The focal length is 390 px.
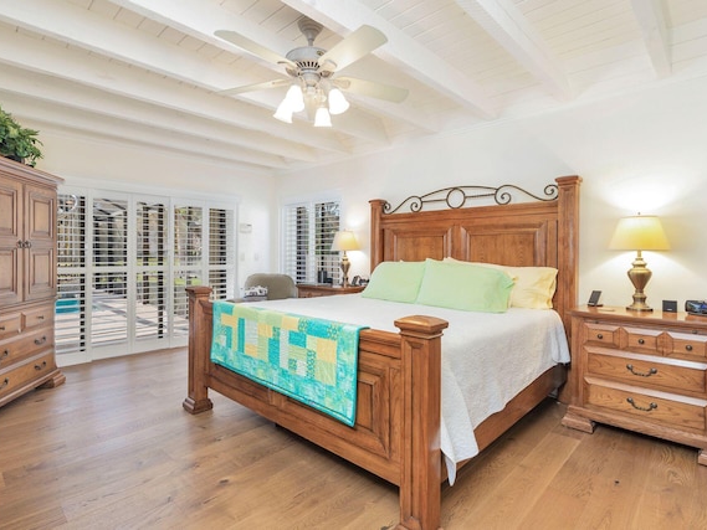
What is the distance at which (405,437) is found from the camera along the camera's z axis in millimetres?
1694

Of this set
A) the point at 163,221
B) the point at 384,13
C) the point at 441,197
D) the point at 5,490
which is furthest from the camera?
the point at 163,221

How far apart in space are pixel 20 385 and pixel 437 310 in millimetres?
3286

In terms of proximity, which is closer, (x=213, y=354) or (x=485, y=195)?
(x=213, y=354)

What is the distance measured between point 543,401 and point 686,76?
8.41ft

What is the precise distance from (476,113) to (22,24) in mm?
3211

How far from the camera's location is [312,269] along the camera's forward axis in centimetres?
550

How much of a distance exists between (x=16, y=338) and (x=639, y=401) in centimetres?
449

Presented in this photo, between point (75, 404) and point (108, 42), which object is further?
point (75, 404)

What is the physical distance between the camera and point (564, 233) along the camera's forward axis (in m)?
3.15

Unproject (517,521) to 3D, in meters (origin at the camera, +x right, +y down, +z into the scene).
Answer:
(0.73, 1.15, 1.78)

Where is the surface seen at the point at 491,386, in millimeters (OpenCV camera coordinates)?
(715, 631, 2057)

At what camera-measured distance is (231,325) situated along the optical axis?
8.86 feet

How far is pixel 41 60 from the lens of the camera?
2618mm

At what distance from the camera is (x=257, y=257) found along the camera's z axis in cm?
585

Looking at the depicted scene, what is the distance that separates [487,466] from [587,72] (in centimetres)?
292

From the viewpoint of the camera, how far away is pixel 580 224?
3.20 meters

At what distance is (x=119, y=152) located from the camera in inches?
176

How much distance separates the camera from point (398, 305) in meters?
3.17

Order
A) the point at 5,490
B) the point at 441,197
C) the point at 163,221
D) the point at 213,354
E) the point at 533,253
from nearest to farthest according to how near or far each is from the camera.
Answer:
the point at 5,490
the point at 213,354
the point at 533,253
the point at 441,197
the point at 163,221

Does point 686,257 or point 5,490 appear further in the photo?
point 686,257

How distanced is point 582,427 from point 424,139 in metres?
2.98

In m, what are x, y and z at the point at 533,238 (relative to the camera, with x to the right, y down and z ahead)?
(1.53, -0.22, 3.38)
